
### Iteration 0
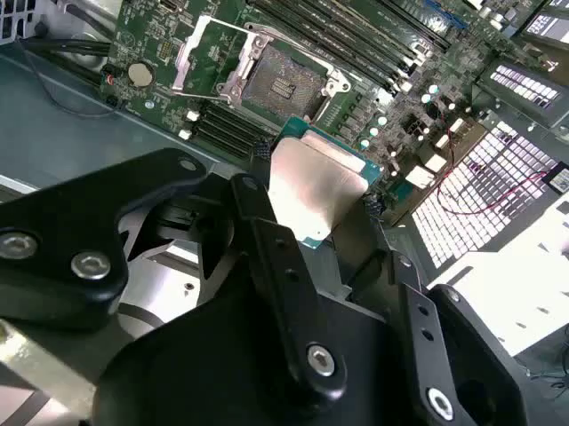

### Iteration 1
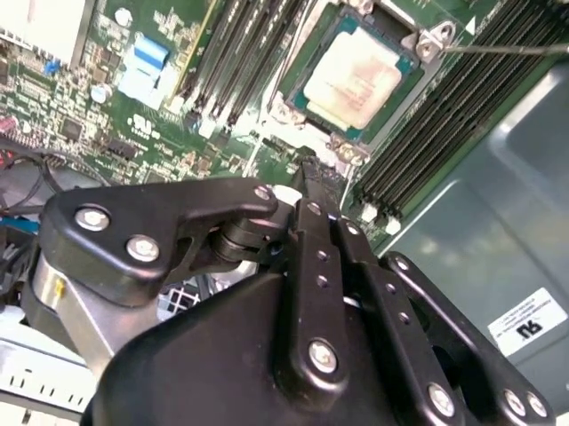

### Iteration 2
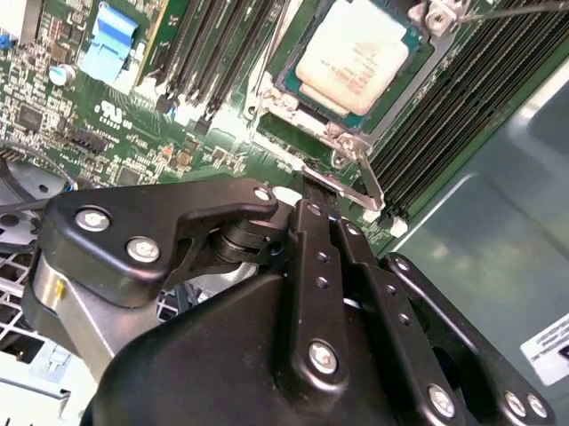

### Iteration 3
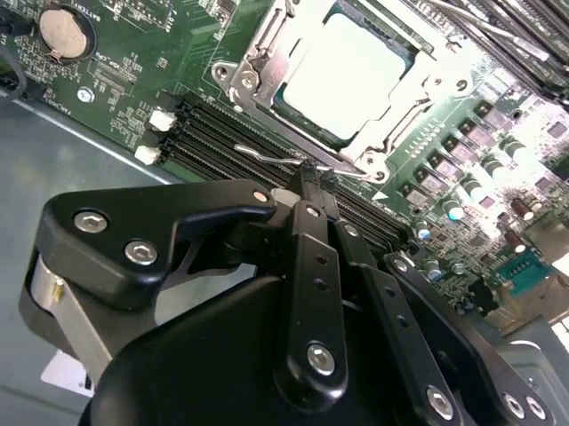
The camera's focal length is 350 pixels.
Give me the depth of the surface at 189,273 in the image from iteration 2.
The surface at 189,273 in the image from iteration 2 appears at a camera distance of 10.1 centimetres.
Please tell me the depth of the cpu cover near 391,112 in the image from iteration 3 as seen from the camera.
The cpu cover near 391,112 in the image from iteration 3 is at a depth of 16.1 centimetres.
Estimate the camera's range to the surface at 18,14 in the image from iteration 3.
The camera is separated from the surface at 18,14 in the image from iteration 3 by 15.4 centimetres.
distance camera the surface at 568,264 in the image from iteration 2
From the lens, the surface at 568,264 in the image from iteration 2 is about 13.0 centimetres away.
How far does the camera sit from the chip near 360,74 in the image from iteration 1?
The picture puts the chip near 360,74 in the image from iteration 1 at a depth of 19.0 centimetres.
